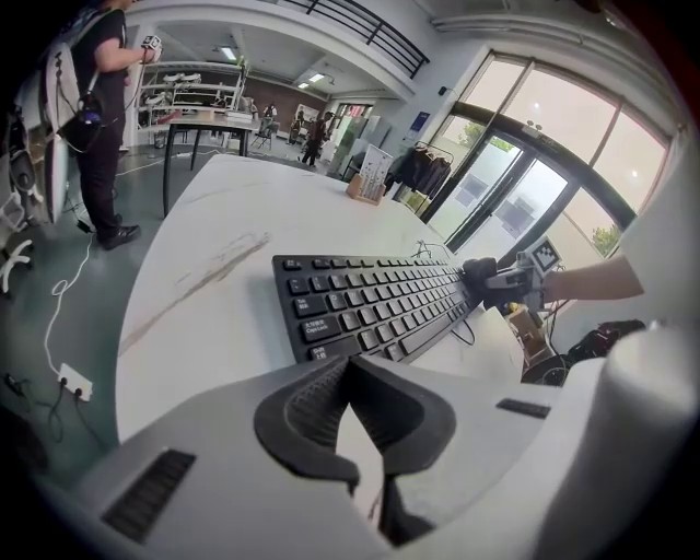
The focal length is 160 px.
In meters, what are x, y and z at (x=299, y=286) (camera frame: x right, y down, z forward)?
(-0.038, 0.008, 0.127)

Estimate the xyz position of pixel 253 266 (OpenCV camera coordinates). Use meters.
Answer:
(-0.091, -0.010, 0.147)

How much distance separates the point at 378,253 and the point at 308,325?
0.191 meters

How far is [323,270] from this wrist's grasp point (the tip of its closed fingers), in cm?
7.9

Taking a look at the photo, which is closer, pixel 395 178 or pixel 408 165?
pixel 408 165

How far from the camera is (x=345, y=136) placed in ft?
11.685

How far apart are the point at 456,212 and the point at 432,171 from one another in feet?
2.670

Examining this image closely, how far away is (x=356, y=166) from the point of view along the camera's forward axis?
3.184 metres

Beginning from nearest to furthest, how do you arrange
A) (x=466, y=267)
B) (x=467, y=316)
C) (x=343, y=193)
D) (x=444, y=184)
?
1. (x=467, y=316)
2. (x=466, y=267)
3. (x=343, y=193)
4. (x=444, y=184)

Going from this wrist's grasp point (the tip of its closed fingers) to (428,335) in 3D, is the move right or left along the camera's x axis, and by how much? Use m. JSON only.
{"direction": "right", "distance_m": 0.079}

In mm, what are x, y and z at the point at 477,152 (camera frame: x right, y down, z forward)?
(2168, -2068, 1922)

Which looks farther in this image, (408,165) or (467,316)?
(408,165)

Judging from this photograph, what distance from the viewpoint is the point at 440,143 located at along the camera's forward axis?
2453 mm

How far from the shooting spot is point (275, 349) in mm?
109

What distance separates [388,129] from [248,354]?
4.696 m

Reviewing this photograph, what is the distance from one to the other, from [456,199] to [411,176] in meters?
0.881

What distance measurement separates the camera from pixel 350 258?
0.604 feet

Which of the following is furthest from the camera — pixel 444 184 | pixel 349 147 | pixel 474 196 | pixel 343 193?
pixel 349 147

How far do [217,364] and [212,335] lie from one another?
2.1 cm

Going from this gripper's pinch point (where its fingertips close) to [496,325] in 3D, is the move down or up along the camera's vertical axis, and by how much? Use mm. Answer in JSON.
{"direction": "down", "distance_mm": 69}

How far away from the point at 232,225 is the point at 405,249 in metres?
0.302

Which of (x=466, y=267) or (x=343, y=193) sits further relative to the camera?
(x=343, y=193)

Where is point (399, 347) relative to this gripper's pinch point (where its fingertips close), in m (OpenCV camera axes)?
(0.038, 0.009, 0.025)

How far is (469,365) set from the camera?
0.184 meters

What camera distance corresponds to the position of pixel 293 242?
0.641 ft

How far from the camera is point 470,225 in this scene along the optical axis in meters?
2.242

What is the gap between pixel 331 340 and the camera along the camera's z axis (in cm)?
11.4
